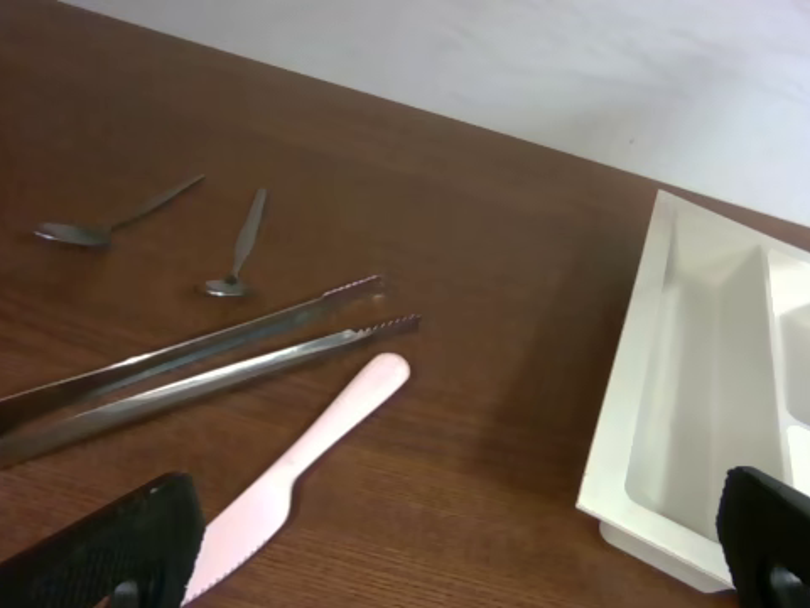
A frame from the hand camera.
Q1. Where's the spoon at x=78, y=235 relative to the claw, left or right?
A1. left

Q2. Does the end effector have to travel left to line up with the pink knife? Reply YES or NO.
A2. YES.

Q3. Along the gripper's pointing direction, would the spoon at x=78, y=235 lie beyond a 12 cm advance? Reply YES or NO.
A3. YES.

Q4. From this vantage point, how far off is the pink knife, in cm? Roughly is fine. Just the number.
A4. 22

